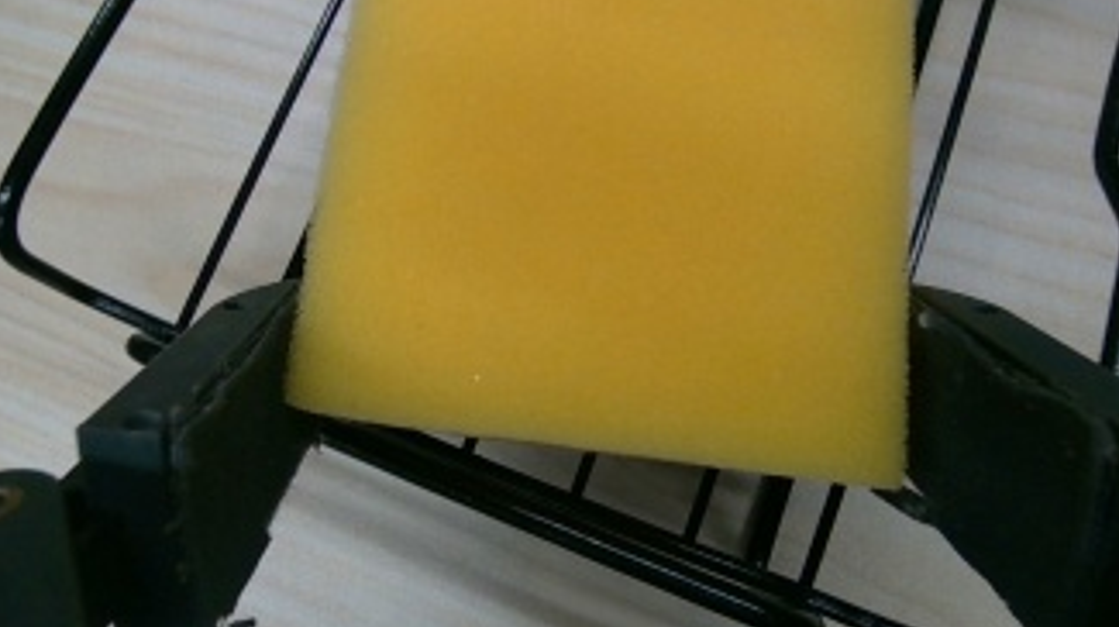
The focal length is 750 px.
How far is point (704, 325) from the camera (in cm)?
8.3
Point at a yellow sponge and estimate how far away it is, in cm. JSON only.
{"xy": [607, 249], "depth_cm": 8.3}
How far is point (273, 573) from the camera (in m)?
0.15
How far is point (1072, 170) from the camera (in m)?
0.15
